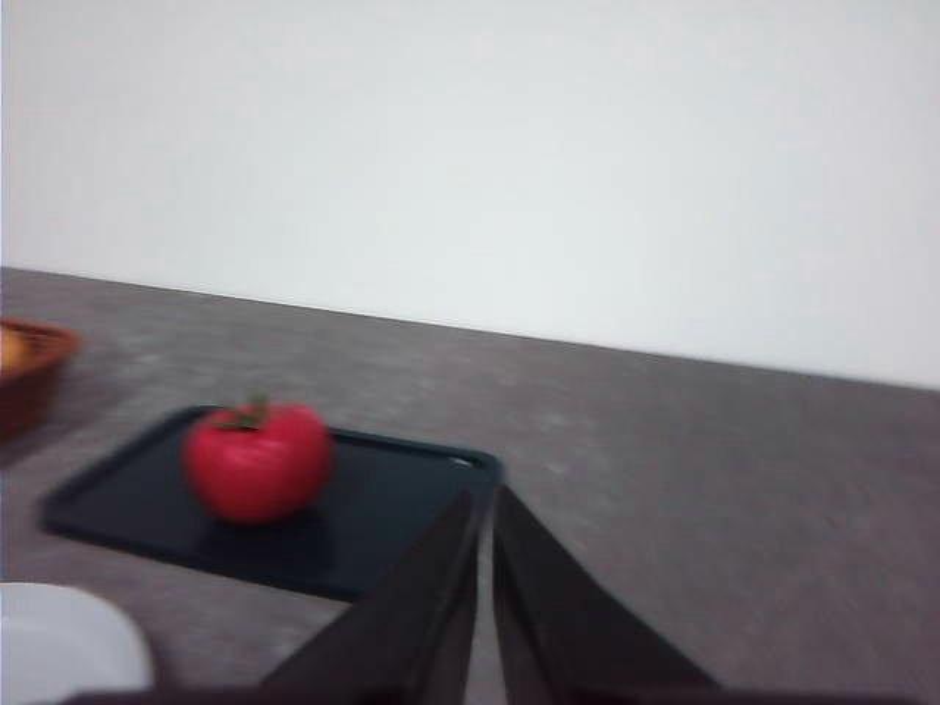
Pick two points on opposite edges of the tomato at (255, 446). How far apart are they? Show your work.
Real size ≈ 7.4 cm
Edge pixels: (242, 405), (278, 517)
Size in the image = √((278 − 242)² + (517 − 405)²) = 118 px
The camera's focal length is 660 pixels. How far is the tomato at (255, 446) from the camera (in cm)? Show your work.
Distance = focal length × real size / size in the image = 660 × 7.4 / 118 = 41.4 cm
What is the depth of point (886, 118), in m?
0.607
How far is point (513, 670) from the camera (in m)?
0.101
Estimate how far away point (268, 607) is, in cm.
35.4
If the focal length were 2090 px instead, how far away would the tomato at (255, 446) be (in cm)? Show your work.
Distance = focal length × real size / size in the image = 2090 × 7.4 / 118 = 131.1 cm
